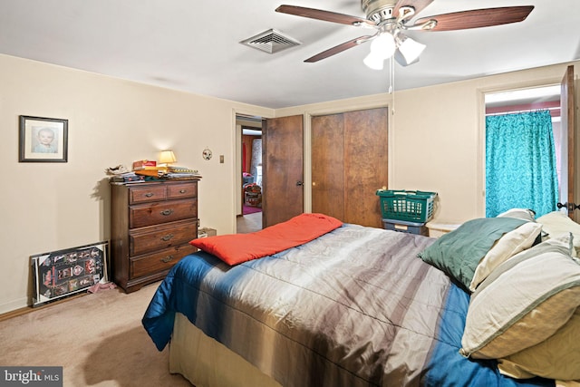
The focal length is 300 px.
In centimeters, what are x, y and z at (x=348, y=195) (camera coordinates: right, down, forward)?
(89, 3, 456)

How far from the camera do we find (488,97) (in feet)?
13.5

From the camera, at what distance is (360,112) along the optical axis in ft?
14.4

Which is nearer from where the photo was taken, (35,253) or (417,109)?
(35,253)

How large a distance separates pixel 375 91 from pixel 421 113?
0.66 meters

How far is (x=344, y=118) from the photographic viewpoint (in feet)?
14.9

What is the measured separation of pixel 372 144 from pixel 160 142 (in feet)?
9.32

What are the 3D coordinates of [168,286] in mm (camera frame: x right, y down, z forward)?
(-729, 558, 1799)

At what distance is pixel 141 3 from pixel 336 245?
76.8 inches

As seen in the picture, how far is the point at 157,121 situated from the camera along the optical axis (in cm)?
366

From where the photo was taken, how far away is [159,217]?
326 centimetres

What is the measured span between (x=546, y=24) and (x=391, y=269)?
2.09m

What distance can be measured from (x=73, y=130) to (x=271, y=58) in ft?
6.91

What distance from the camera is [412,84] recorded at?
12.0ft

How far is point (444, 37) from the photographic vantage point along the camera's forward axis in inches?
91.4

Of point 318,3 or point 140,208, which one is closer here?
point 318,3

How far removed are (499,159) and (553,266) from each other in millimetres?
4230

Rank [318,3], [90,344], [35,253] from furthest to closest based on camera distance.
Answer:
[35,253] > [90,344] > [318,3]

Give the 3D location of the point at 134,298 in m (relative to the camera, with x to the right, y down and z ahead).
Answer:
(-1.51, 1.02, 2.93)

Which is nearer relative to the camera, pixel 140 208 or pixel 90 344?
pixel 90 344

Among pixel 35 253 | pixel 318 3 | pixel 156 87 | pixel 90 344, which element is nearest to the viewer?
pixel 318 3

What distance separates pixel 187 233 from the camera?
353 centimetres

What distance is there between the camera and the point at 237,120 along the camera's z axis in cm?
698
